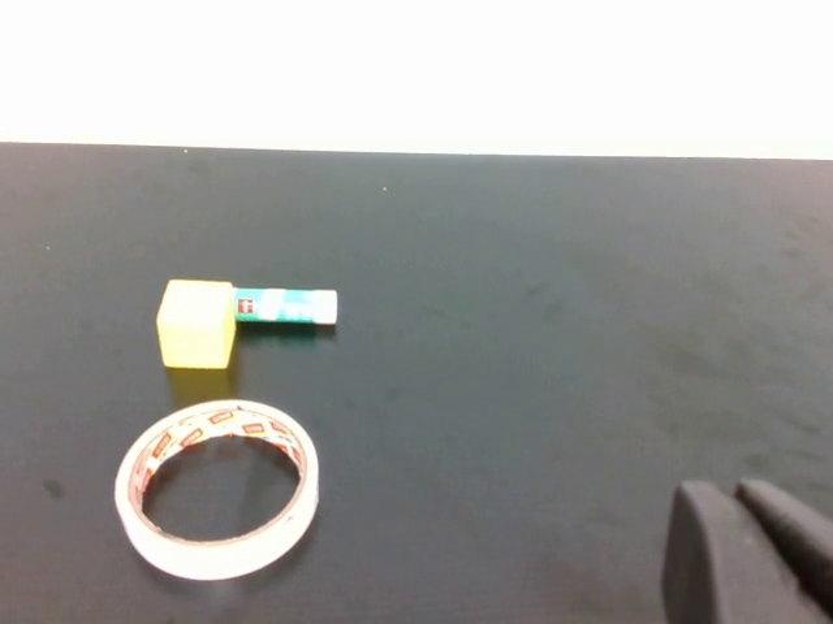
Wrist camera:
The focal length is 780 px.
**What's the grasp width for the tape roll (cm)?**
9.7 centimeters.

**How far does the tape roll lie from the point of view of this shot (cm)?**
36.8 centimeters.

